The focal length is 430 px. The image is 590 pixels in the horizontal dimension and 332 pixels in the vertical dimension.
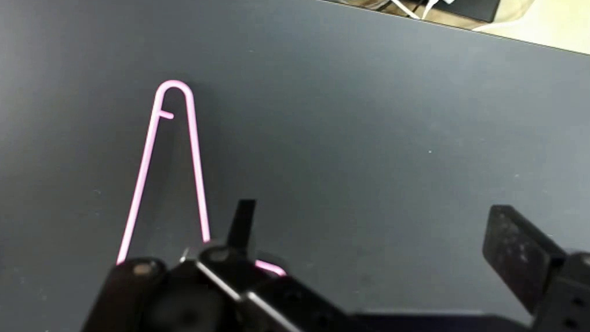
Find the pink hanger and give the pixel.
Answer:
[141,173]

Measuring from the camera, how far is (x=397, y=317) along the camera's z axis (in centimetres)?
9.3

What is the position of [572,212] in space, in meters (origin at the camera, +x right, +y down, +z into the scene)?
(0.311, 0.052, 0.476)

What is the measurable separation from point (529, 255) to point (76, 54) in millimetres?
471

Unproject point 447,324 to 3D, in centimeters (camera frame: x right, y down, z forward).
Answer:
(3.3, 3.5, 9.3)

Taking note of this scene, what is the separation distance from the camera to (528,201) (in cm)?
47.5

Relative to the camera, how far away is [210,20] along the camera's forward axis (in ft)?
1.463

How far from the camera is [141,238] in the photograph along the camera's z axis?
49.6 centimetres

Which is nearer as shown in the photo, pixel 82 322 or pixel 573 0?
pixel 82 322

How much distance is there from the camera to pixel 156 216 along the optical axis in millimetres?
489

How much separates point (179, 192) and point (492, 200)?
0.353 m

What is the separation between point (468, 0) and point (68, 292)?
113.7 centimetres

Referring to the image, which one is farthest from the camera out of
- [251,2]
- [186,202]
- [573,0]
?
[573,0]

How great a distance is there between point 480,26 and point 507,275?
120.0 cm

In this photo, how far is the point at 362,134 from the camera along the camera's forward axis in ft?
1.527

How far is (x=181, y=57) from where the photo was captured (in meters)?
0.455

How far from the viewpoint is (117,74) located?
0.460 metres

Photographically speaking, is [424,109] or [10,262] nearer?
[424,109]
